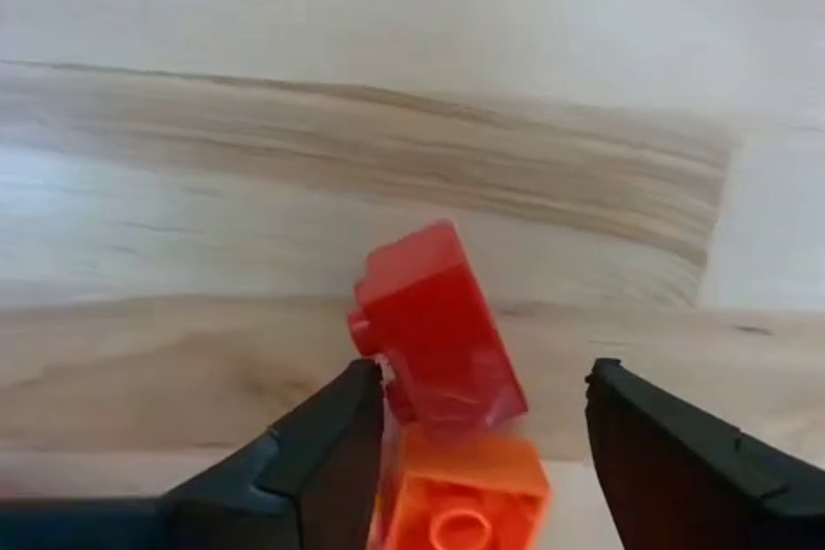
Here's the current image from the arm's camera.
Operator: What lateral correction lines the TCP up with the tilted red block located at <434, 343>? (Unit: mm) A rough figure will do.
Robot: left 10 mm
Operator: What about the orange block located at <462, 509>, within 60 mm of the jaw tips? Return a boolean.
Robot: true
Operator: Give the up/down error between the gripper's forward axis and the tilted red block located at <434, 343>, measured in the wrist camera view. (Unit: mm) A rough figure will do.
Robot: up 10 mm
